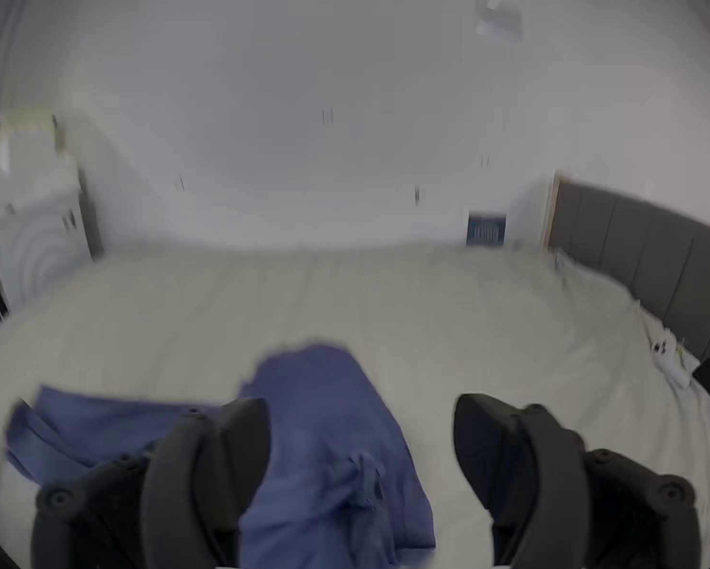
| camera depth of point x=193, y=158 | 36.1 in |
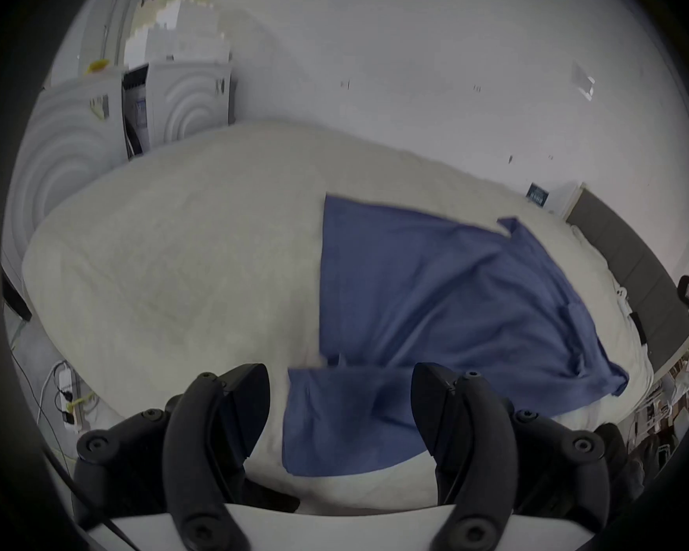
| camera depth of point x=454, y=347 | 8.5 in |
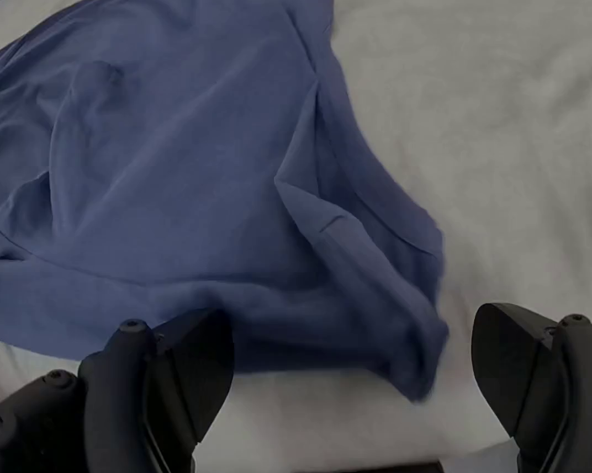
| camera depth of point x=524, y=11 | 7.2 in |
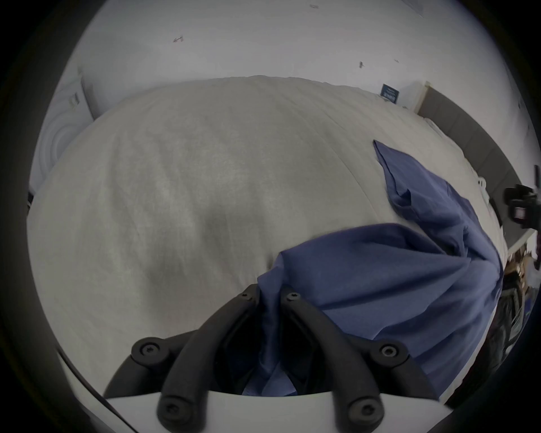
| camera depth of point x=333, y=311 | 4.4 in |
